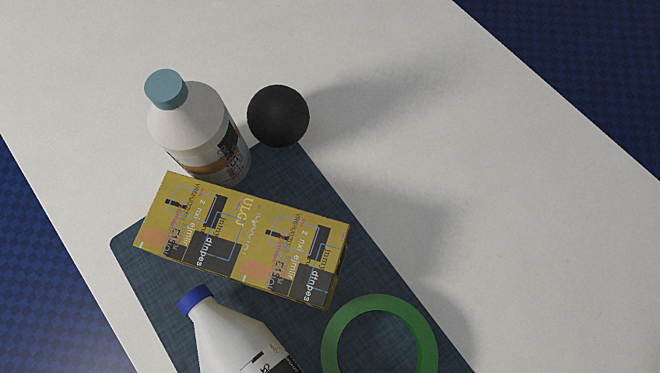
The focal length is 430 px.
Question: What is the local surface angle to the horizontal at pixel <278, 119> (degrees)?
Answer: 35

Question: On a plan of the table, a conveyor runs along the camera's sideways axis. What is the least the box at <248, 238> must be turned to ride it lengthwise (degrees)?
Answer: 18

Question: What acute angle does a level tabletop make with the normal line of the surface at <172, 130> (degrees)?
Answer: 35

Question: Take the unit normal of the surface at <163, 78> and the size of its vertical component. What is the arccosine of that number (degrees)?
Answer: 0

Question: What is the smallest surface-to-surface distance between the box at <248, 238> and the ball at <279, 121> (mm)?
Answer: 66

